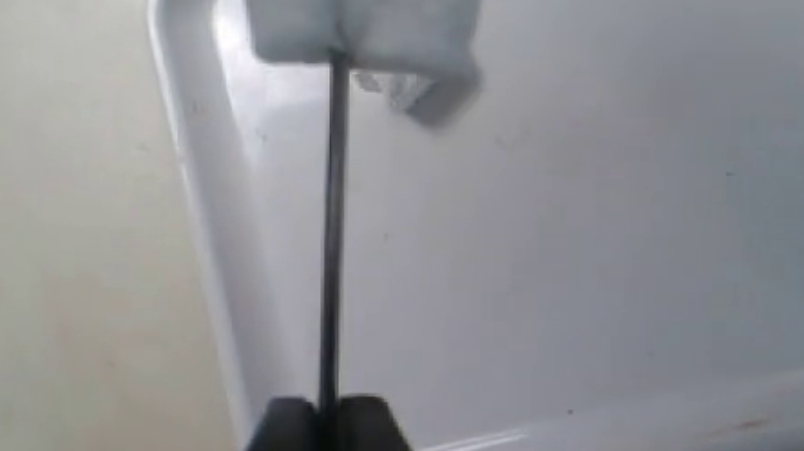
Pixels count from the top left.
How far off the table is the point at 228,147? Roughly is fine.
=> 0mm.
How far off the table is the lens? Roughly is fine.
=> 252mm.
